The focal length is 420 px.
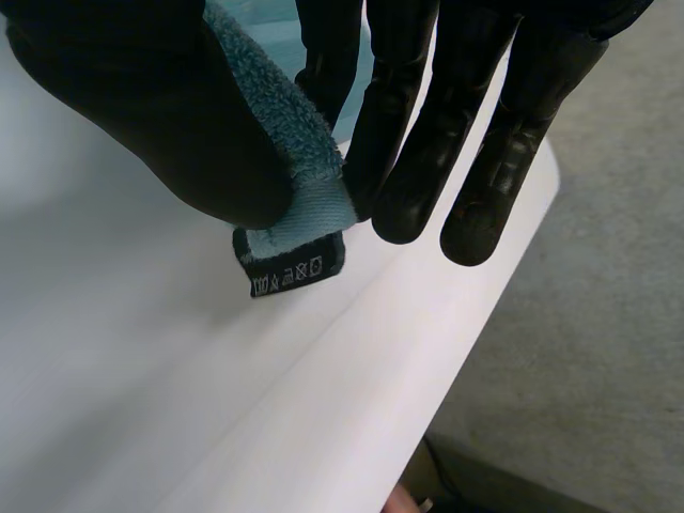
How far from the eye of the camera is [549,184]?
2.105 feet

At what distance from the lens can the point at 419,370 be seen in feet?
1.148

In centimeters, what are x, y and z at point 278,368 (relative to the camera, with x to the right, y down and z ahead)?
(-3.6, 6.9, 25.1)

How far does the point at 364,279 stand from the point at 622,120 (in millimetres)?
538

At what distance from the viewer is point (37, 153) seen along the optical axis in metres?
0.181

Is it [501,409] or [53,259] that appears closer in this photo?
[53,259]

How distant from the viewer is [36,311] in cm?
17.4

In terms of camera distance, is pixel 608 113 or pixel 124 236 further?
pixel 608 113

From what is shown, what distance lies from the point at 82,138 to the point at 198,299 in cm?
9.4

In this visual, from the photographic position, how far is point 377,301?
1.062ft

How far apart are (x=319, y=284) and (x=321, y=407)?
7.9 centimetres

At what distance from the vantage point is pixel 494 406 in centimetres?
107.8

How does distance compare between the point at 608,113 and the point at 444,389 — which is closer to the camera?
the point at 444,389

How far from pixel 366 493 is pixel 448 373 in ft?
0.440

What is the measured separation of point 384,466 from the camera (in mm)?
304

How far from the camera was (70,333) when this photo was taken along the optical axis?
0.181 m

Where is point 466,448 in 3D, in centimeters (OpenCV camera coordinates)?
(37.9, 57.8, 123.9)
